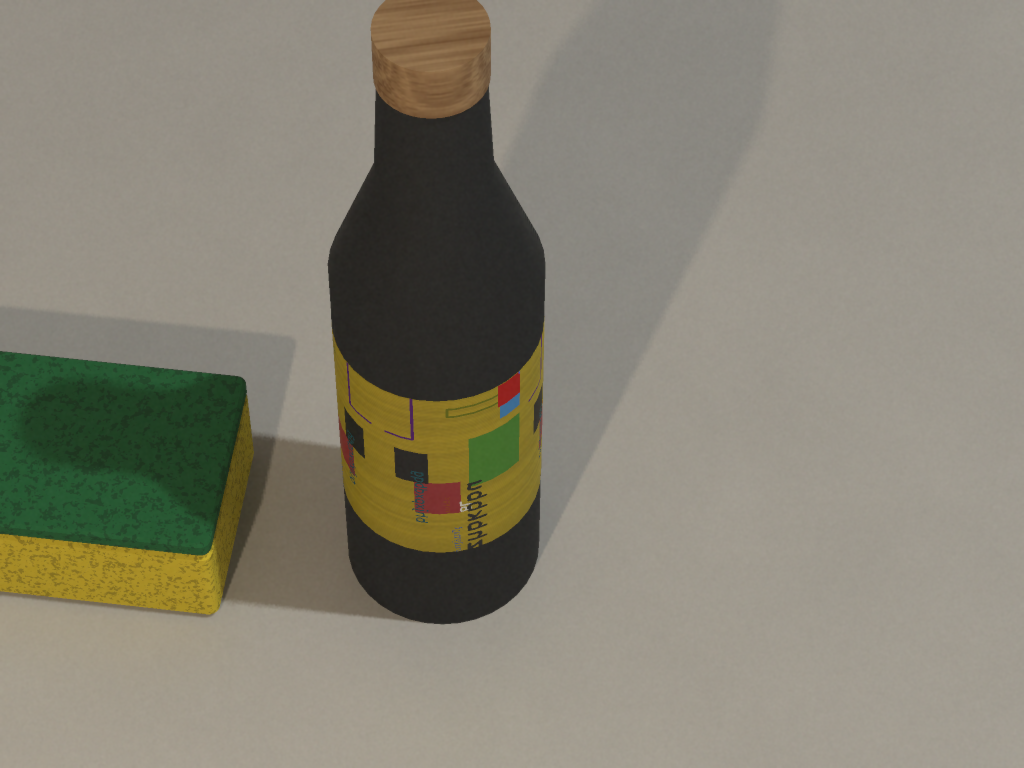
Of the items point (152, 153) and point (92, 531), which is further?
point (152, 153)

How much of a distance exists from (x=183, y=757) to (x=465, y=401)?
0.149 m

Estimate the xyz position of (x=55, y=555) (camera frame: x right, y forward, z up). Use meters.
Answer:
(-0.138, 0.868, -0.052)

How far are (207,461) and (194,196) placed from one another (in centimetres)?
14.6

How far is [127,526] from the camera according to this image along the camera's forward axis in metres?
0.858

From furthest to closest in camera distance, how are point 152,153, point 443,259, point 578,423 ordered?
point 152,153
point 578,423
point 443,259

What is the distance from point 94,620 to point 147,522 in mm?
45

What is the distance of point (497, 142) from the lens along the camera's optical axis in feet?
3.293

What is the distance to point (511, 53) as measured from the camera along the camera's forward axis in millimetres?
1029

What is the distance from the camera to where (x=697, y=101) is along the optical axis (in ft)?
3.333

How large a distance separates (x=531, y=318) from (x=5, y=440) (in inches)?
7.33

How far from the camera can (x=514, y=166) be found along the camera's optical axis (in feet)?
3.271

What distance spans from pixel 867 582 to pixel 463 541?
13.4 centimetres

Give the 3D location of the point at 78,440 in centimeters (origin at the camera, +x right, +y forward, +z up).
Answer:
(-13.2, 87.7, -1.7)

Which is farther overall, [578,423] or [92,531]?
[578,423]

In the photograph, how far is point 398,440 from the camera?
811 mm

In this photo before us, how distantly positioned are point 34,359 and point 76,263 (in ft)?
0.267

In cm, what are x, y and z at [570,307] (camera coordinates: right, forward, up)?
(2.0, 96.0, 2.6)

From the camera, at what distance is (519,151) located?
100.1cm

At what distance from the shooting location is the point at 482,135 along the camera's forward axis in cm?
73.9

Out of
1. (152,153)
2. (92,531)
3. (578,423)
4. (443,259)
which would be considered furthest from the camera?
(152,153)

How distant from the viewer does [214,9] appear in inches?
41.01

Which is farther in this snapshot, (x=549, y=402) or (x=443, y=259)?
(x=549, y=402)
